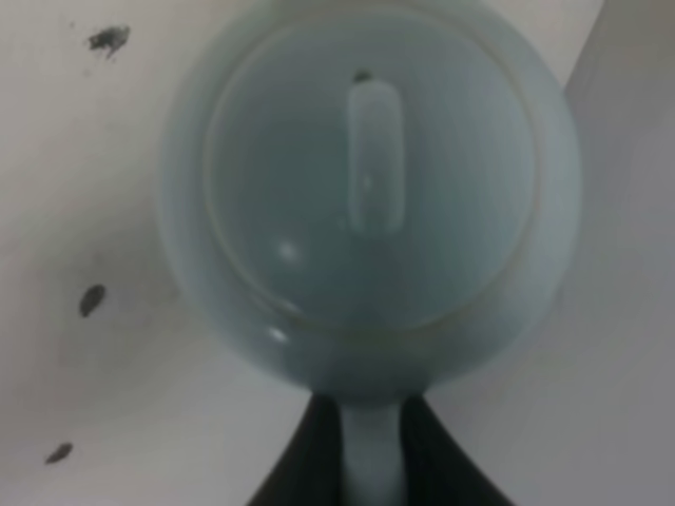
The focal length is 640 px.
[INFO] more distant: the surface at <648, 343> or the surface at <160, 64>: surface at <648, 343>
[INFO] measured depth of the surface at <622, 287> (m): 0.32
[INFO] distance from camera to the surface at <76, 230> (m): 0.19
